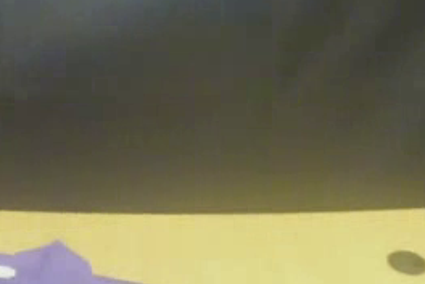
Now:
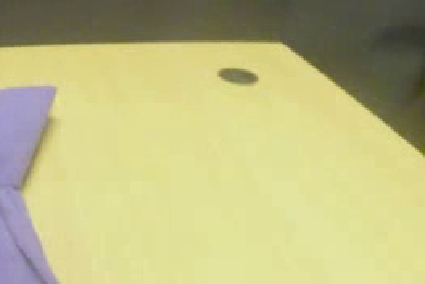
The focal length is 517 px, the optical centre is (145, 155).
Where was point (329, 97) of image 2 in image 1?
out of view
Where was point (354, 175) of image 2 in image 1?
out of view
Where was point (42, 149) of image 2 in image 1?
out of view
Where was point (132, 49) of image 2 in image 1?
[298, 221]
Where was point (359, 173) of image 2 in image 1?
out of view
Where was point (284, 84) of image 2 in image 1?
out of view
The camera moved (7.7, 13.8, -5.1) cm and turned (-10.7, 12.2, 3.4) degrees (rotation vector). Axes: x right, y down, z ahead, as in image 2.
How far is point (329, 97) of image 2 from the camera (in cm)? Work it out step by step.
Match in image 1: out of view, so can't triangulate
Estimated depth ≈ 62.5 cm
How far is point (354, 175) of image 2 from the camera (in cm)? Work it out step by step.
Match in image 1: out of view, so can't triangulate
Estimated depth ≈ 46.6 cm
